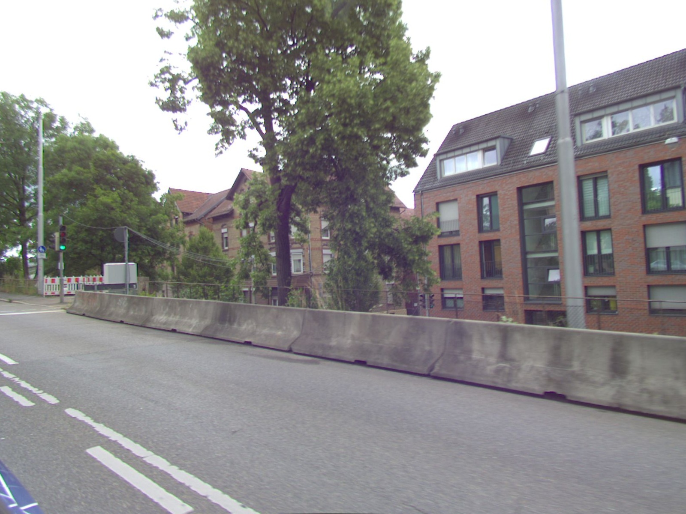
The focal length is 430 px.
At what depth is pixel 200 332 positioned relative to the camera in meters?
10.2

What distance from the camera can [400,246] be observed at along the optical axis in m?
12.3

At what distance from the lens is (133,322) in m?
12.4

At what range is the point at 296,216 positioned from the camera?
1690 centimetres

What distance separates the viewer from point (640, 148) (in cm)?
2006

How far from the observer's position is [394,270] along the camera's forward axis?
14.1 metres

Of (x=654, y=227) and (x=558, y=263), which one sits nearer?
(x=654, y=227)

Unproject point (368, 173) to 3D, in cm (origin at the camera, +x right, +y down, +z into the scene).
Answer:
(67, -214, 1131)

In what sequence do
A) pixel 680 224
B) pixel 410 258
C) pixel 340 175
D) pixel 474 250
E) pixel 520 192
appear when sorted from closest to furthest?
1. pixel 340 175
2. pixel 410 258
3. pixel 680 224
4. pixel 520 192
5. pixel 474 250

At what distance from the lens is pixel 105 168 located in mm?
27104

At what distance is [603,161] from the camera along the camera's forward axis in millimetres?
21266

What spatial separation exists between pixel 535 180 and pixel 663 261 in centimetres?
698

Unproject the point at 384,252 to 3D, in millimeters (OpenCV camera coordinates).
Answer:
(1410, -135, 14461)

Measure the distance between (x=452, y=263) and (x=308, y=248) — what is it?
13.2m

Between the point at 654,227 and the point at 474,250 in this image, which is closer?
the point at 654,227

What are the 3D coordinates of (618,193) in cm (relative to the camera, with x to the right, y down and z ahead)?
(1321, -297, 2079)

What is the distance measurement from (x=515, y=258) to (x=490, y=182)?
4612 millimetres

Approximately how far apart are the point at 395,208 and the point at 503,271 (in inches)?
541

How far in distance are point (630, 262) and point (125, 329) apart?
21.6 metres

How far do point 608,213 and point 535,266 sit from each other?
5.22 meters

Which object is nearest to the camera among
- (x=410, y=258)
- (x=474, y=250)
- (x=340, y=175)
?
(x=340, y=175)

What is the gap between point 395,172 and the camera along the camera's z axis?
1597 cm

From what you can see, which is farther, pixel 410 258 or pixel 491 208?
pixel 491 208
